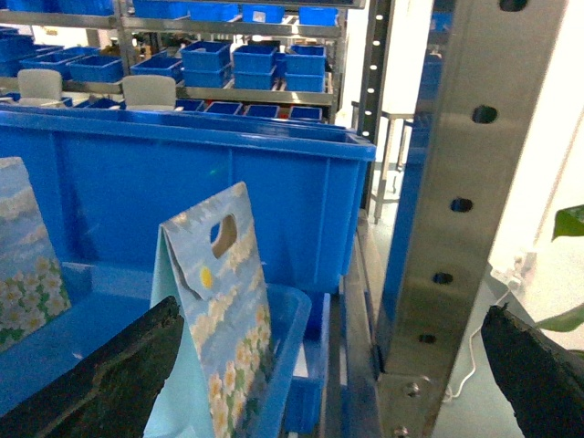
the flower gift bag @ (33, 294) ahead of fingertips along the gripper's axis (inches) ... 7.0
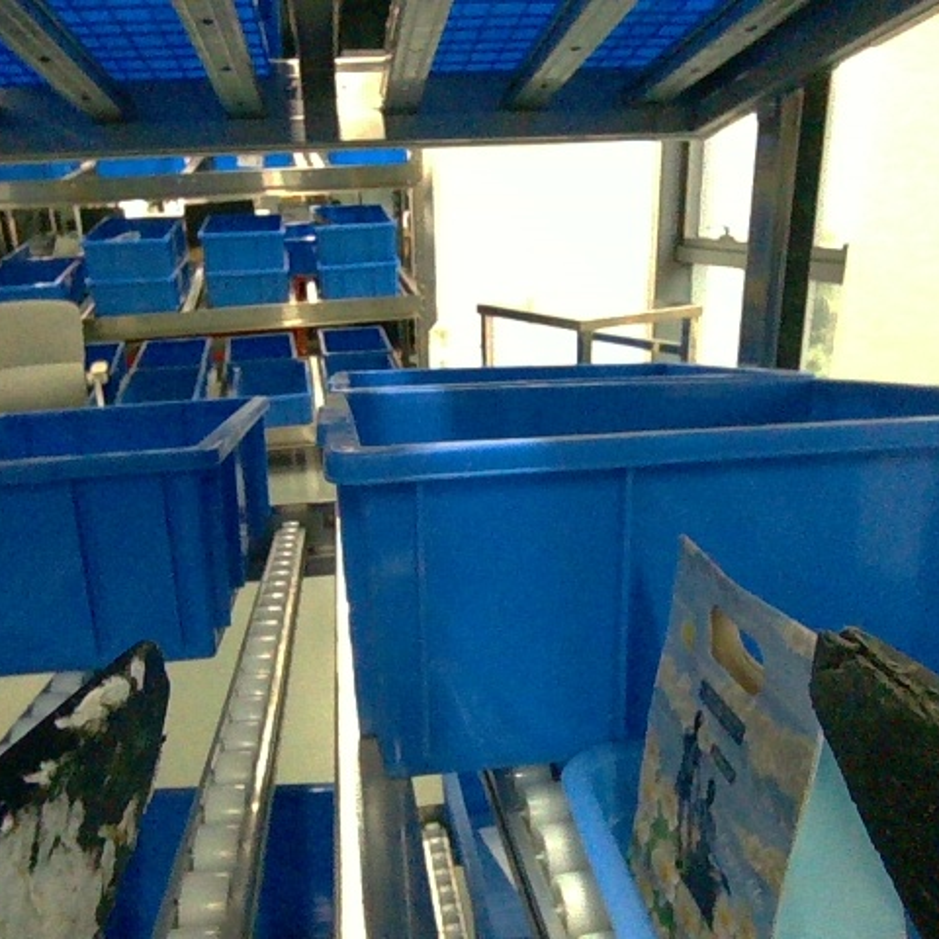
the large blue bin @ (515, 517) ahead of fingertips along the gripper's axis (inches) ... 9.2
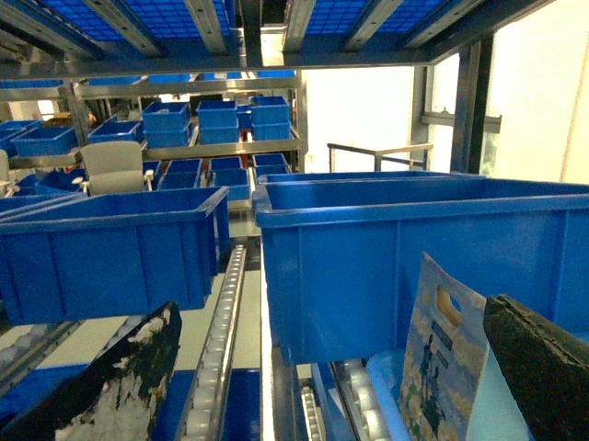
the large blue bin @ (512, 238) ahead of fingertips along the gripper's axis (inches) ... 10.1
